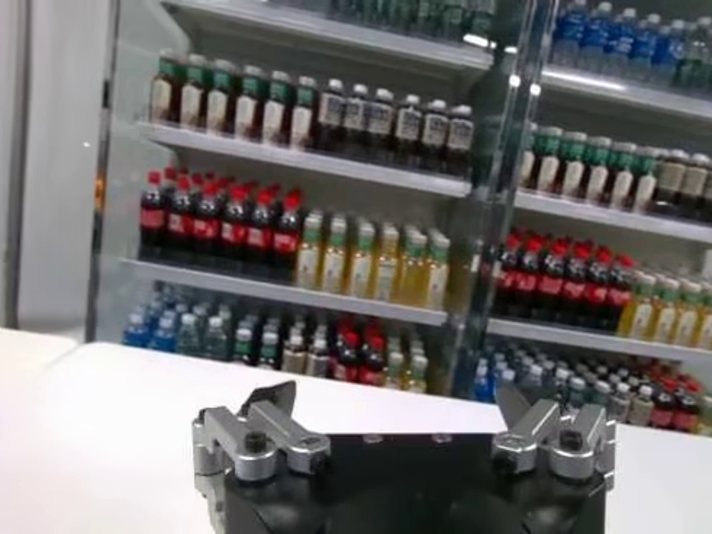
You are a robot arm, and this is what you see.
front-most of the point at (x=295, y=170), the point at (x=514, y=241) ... the point at (x=514, y=241)
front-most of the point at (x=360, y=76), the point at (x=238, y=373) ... the point at (x=238, y=373)
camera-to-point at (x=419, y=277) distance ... 4 feet
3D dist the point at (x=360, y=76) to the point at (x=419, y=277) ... 2 feet
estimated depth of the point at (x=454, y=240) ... 5 feet
